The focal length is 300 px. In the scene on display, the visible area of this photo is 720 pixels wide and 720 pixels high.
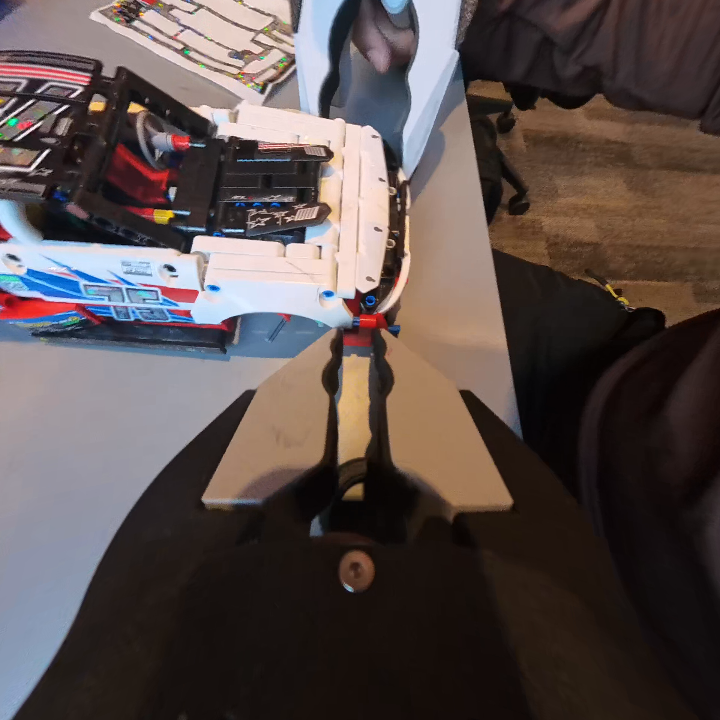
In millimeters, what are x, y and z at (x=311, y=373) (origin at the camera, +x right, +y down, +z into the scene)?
(-16, 5, 101)

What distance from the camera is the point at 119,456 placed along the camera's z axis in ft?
0.490

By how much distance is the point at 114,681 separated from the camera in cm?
3.9

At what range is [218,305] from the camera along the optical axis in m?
0.133

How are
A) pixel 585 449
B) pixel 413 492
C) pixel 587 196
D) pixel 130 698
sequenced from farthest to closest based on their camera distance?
pixel 587 196 > pixel 585 449 > pixel 413 492 > pixel 130 698

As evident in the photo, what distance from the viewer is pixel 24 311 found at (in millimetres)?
141

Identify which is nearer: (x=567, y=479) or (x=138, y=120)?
(x=138, y=120)

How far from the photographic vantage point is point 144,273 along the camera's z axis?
12.5 cm

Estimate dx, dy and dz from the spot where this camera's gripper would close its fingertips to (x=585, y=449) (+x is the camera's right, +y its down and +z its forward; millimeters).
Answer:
(169, 82, 74)

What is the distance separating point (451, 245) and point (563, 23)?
19.8cm

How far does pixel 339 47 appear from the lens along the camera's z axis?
0.175 metres

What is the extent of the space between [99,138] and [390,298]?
0.132 meters

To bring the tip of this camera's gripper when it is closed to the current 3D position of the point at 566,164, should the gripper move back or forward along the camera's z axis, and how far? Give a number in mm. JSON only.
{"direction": "forward", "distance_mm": 1028}

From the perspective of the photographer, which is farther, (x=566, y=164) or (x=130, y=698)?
(x=566, y=164)

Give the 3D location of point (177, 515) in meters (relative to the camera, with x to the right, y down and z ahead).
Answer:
(-0.037, 0.032, 0.061)

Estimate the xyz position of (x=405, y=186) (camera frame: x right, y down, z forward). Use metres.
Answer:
(0.025, -0.095, 0.166)

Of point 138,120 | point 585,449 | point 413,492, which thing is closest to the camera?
point 413,492

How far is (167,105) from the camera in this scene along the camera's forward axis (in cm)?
13.8

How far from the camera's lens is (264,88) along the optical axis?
0.226m

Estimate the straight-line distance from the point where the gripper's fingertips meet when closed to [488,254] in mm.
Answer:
115

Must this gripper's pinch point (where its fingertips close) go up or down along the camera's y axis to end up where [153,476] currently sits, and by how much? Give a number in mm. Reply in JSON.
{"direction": "down", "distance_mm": 72}

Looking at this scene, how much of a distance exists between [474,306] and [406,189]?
8.0 centimetres

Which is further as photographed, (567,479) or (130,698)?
(567,479)

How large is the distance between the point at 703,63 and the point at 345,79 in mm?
265

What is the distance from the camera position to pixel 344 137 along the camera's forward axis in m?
0.159

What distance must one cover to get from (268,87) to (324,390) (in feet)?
0.847

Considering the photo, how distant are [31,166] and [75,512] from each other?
0.145m
